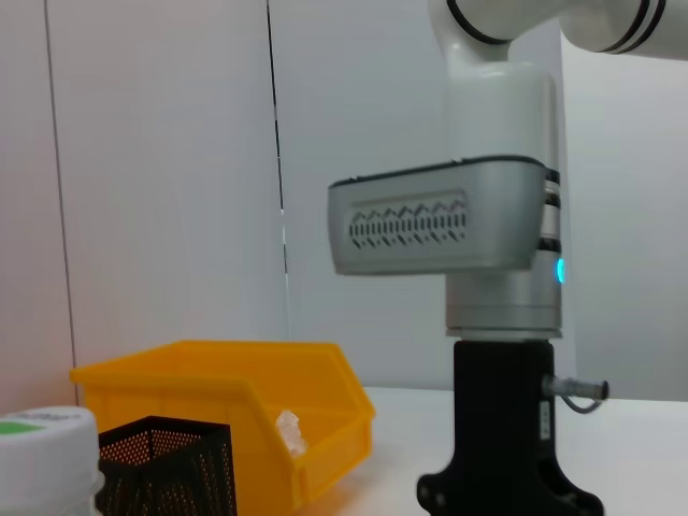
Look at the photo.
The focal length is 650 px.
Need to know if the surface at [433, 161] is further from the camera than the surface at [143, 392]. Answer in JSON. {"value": true}
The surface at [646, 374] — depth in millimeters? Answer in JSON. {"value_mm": 1725}
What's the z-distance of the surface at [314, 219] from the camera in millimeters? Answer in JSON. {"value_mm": 942}
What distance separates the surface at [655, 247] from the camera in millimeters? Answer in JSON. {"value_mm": 1694}
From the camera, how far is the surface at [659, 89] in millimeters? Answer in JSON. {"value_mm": 1740}
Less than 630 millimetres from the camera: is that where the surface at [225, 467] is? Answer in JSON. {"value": true}
